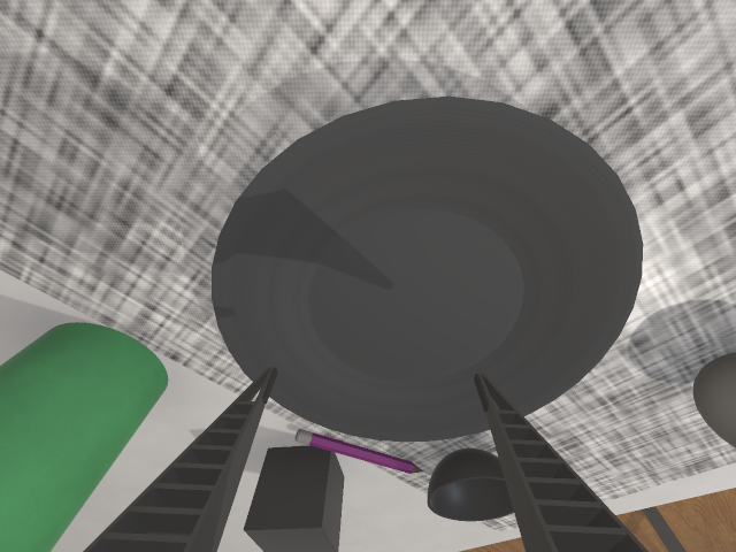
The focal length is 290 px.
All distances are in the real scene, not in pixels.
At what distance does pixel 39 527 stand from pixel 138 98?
0.203m

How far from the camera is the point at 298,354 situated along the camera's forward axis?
0.640ft

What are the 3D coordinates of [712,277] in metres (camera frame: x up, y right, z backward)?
(-0.001, 0.199, -0.169)

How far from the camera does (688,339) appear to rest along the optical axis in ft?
0.638

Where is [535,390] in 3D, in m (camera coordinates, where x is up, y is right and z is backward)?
(-0.077, 0.113, -0.197)

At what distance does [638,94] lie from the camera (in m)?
0.123

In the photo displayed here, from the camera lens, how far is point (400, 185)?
5.36 inches

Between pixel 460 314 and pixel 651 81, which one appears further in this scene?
pixel 460 314

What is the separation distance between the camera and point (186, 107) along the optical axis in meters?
0.129

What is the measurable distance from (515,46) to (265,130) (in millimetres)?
109

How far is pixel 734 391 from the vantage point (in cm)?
17.2

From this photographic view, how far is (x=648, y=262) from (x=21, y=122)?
1.061 feet

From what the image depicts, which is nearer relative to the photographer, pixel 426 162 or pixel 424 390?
pixel 426 162

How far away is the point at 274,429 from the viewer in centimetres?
26.0

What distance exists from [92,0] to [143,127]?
43 millimetres

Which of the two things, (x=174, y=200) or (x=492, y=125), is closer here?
(x=492, y=125)

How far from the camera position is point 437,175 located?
0.132 metres

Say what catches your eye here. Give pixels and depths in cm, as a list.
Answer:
- pencil (355,451): 26.2 cm
- block (297,501): 23.3 cm
- mug (67,424): 15.6 cm
- plate (427,267): 16.5 cm
- bowl (469,492): 28.2 cm
